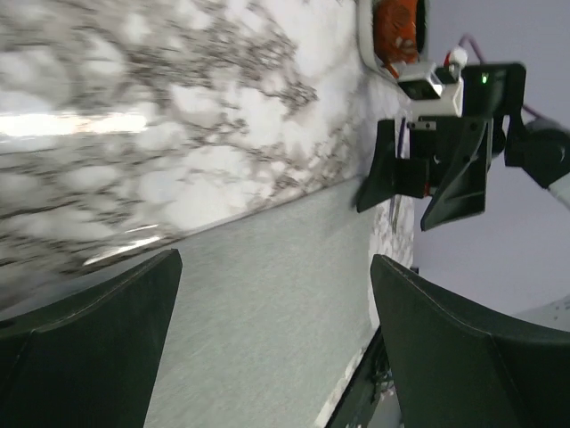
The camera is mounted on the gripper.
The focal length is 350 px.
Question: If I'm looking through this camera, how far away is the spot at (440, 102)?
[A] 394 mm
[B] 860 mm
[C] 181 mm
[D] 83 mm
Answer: A

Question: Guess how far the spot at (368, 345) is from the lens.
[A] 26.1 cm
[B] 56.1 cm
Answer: B

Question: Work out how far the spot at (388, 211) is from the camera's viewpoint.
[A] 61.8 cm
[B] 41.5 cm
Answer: A

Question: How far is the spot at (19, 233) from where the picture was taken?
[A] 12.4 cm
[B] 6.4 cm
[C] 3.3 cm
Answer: A

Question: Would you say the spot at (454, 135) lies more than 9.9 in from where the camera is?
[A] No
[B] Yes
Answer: B

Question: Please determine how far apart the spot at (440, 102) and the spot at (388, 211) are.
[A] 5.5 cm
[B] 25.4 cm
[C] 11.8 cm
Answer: B

